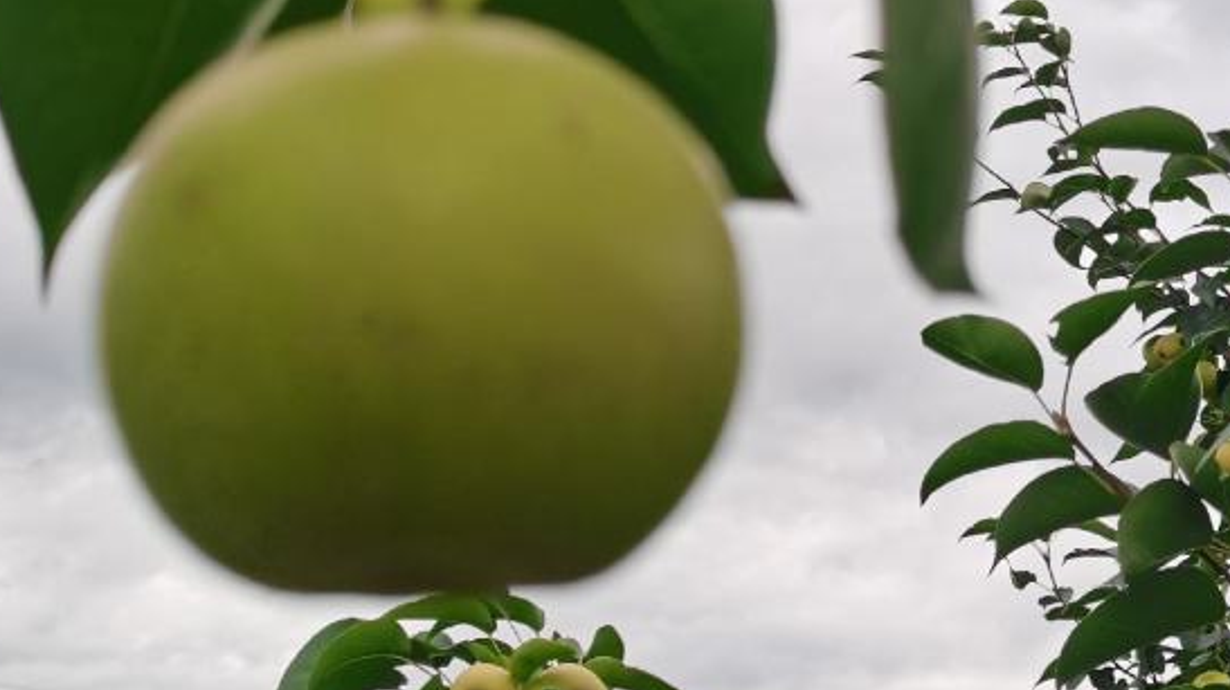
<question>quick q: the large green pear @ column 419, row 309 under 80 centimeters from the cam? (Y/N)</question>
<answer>Y.</answer>
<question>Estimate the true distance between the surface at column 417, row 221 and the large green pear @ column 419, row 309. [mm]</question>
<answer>12</answer>
